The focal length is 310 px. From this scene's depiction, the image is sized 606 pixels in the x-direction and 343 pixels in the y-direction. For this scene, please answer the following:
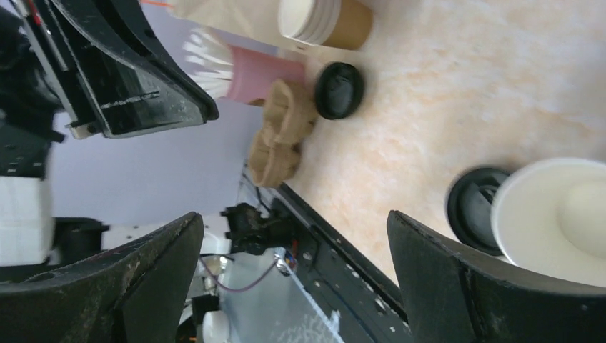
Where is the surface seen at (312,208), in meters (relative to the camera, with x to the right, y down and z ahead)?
(0.018, 0.067, 0.602)

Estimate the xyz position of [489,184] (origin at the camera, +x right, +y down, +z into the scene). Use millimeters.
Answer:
(193, 11, 319)

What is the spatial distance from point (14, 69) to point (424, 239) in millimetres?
328

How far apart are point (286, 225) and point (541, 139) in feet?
1.469

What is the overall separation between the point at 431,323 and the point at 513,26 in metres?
0.335

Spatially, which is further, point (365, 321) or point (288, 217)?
point (288, 217)

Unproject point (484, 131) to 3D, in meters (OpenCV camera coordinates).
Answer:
(0.195, -0.046, 0.331)

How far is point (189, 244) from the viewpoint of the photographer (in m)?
0.128

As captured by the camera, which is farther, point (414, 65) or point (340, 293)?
point (340, 293)

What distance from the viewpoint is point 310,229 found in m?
0.597

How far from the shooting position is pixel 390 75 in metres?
0.446

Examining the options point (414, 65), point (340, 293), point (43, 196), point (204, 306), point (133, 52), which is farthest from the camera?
point (204, 306)

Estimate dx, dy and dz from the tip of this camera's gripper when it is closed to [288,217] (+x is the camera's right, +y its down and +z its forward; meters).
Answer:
(-0.027, 0.071, 0.495)

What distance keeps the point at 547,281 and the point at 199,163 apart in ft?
2.719

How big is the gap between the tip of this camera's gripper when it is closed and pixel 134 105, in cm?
14.6

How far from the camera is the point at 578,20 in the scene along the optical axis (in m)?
0.267

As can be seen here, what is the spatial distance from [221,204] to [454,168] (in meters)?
0.693

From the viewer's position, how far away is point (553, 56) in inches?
11.05

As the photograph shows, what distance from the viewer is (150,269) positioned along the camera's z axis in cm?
9.5

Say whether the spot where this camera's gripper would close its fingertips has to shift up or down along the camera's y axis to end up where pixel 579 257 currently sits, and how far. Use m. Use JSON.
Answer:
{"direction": "down", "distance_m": 0.051}

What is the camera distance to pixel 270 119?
61.6 cm

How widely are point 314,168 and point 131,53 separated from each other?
0.433 metres

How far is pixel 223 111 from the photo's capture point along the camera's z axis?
2.637ft

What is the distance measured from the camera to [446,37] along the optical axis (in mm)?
373

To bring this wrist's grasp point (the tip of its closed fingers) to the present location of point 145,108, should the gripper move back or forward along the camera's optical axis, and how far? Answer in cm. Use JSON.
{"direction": "forward", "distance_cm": 6.0}

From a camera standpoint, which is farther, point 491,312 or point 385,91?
point 385,91

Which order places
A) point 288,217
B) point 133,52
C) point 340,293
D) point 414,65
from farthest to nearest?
point 288,217 → point 340,293 → point 414,65 → point 133,52
